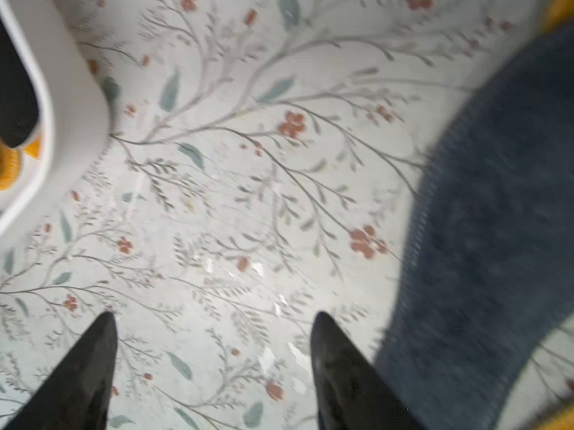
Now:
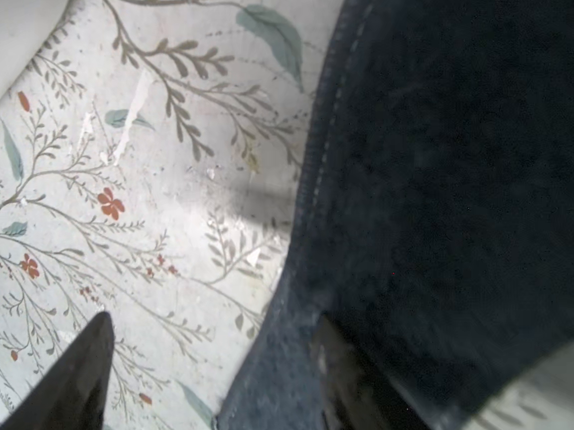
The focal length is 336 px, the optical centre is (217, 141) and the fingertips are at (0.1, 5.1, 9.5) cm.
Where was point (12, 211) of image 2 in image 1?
[61, 265]
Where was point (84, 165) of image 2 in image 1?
[111, 226]
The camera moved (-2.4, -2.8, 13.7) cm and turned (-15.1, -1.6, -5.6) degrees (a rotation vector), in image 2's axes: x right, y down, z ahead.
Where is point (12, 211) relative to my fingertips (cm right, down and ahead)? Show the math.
Match in image 1: (61, 265)
Lens distortion: small
With the camera's turn undone = (61, 265) rotated by (15.1, 1.6, 5.6) degrees = (74, 157)
Disparity in x = 74 − 12 = 62 px
Pixels from centre = 74 − 217 = -143 px
Depth = (focal length × move right − pixels from centre × move ahead) / disparity = (336 × (-2.4) − (-143) × 13.7) / 62 = (-806.4 − (-1959.1)) / 62 = 1152.7 / 62 = 18.6 cm
Right of the camera ≈ -11.4 cm
Down from the camera ≈ 3.6 cm
From the fingertips = (right, down, depth) − fingertips = (-11.4, 3.6, 18.6) − (0.1, 5.1, 9.5) = (-11.5, -1.5, 9.1) cm
Between the fingers? no
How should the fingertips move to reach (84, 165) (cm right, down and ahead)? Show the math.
Match in image 1: (111, 226)
Lens distortion: small, but non-square pixels can throw off triangulation
Estimated depth ≈ 14.7 cm
Right of the camera = (x − centre x) × depth / focal length = (84 − 217) × 14.7 / 336 = -5.8 cm
Down from the camera = (y − centre y) × depth / focal length = (165 − 141) × 14.7 / 336 = 1.0 cm
From the fingertips = (right, down, depth) − fingertips = (-5.8, 1.0, 14.7) − (0.1, 5.1, 9.5) = (-5.9, -4.1, 5.2) cm
Between the fingers? no
